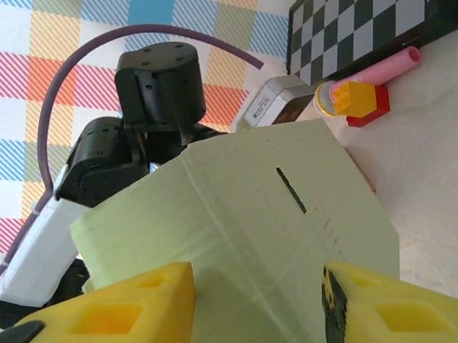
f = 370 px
(1) I need to point straight at the checkerboard at [377, 2]. How much left/right, how much up/down in mm? Count right and down as positive.
Solution: +143, -32
(2) Which way should the end effector shift to line up with the pink microphone at [379, 74], left or right?
Solution: right
(3) How far does the arm still need to advance before the fingertips are even with the pink microphone at [379, 74] in mm?
Solution: 360
(4) How far ahead, along the approach direction, is the checkerboard at [377, 2] from the gripper fingers in mm?
Solution: 387
